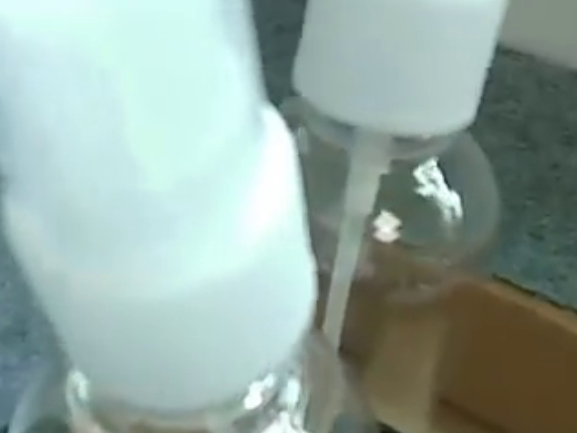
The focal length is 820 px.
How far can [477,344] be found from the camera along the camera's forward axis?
0.604ft

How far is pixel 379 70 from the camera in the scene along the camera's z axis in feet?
0.33

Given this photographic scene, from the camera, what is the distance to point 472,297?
17.9cm

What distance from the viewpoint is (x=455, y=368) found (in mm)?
191

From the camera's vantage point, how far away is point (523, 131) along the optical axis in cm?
28.3

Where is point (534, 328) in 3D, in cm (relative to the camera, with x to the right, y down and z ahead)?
(5.1, 2.3, 17.5)

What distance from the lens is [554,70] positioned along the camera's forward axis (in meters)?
0.31

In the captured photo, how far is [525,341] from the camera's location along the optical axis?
0.582ft

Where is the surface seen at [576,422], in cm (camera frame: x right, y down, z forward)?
(6.1, 4.5, 18.1)

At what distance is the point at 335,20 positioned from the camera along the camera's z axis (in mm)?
102

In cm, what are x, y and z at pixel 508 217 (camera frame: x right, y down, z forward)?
(6.5, 0.1, 25.2)

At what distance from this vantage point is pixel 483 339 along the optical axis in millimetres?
183
